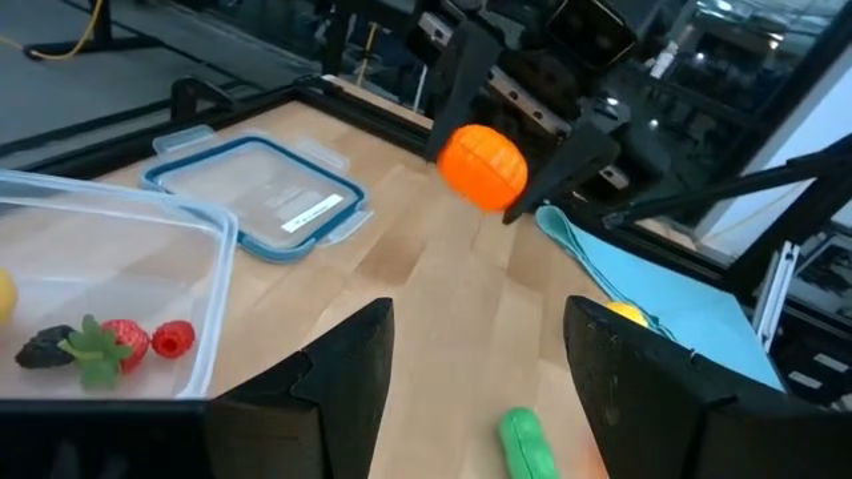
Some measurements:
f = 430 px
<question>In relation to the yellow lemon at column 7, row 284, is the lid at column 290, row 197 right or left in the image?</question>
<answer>Right.</answer>
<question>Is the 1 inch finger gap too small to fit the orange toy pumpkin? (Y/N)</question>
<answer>Y.</answer>
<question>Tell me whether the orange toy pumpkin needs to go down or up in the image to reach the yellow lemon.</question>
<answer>Down.</answer>
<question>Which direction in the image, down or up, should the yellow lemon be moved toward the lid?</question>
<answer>Up.</answer>
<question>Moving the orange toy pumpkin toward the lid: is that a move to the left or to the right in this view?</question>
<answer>Left.</answer>
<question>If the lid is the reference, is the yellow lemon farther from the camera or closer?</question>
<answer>Closer.</answer>
